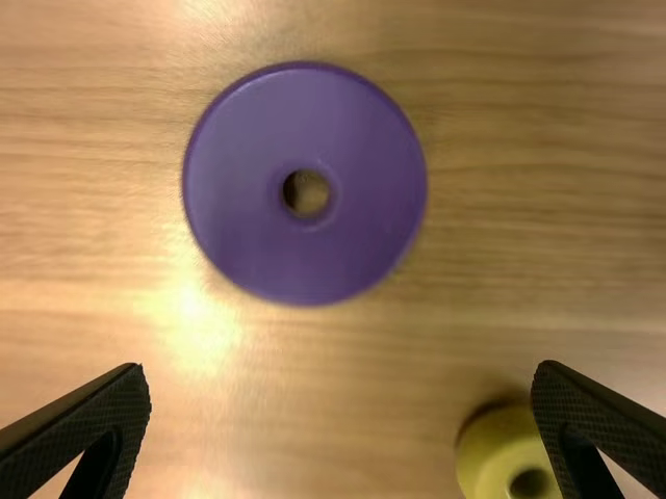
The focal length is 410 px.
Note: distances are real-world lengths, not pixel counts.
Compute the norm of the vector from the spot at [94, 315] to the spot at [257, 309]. 6.0 centimeters.
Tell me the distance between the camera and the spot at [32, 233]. 13.9 centimeters.
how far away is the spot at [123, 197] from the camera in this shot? 13.8 centimeters.
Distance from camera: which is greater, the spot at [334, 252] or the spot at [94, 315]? The spot at [94, 315].
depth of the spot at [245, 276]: 12.8 centimeters.
